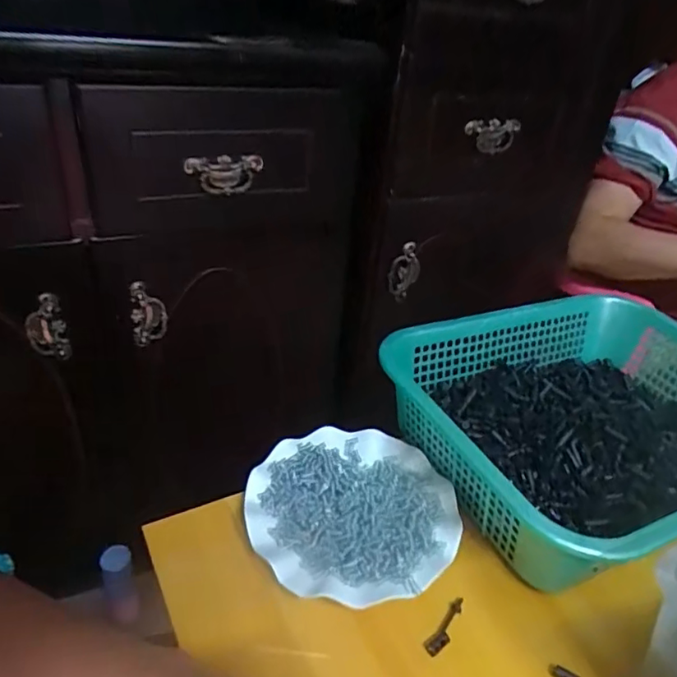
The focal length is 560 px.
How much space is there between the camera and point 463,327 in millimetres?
620

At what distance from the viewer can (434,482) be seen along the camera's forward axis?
1.690ft

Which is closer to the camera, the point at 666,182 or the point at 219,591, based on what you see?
the point at 219,591

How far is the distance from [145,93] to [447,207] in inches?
16.19

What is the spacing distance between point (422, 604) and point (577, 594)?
0.130 meters

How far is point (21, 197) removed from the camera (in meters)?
0.550

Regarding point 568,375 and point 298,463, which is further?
point 568,375

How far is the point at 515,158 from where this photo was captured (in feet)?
2.537

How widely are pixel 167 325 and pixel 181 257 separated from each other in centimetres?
9.6

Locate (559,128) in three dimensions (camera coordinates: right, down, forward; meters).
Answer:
(0.303, -0.287, 0.759)

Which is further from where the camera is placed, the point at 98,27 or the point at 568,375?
the point at 568,375

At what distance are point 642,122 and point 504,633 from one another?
0.836 meters

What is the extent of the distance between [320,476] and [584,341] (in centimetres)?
41.6

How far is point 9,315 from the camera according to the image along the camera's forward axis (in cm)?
61.2

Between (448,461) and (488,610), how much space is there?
126 millimetres

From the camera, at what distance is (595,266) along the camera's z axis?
0.922 metres

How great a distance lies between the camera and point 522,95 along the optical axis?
761 millimetres

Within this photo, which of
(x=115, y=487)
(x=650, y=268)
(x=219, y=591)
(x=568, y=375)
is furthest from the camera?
(x=650, y=268)

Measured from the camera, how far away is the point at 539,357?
69.2cm

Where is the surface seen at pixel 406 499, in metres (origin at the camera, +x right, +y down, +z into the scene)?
(0.061, 0.145, 0.500)

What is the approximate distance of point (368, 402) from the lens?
3.042 feet

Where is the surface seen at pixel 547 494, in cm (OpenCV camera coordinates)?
(18.4, 13.7, 48.8)

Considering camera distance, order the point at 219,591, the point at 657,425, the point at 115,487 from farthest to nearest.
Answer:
the point at 115,487
the point at 657,425
the point at 219,591
